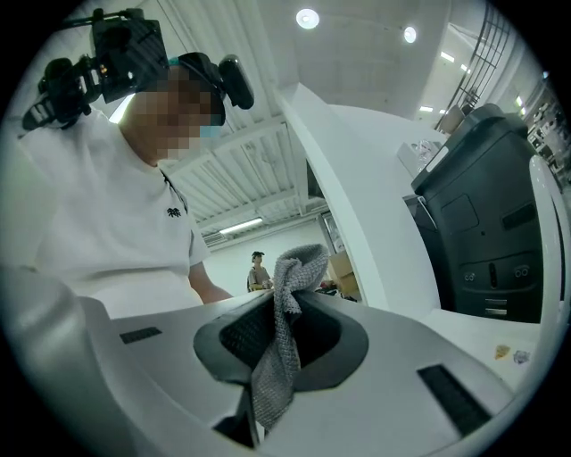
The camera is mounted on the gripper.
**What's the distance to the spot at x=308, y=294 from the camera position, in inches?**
3.5 in.

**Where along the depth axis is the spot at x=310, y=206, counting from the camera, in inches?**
140.5 in.

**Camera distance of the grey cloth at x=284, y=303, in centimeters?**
8.6 cm.

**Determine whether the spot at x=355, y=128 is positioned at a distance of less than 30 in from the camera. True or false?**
False.

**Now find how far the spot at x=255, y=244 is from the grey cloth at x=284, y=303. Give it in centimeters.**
374.2 cm.

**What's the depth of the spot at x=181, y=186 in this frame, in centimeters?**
201.7 cm.

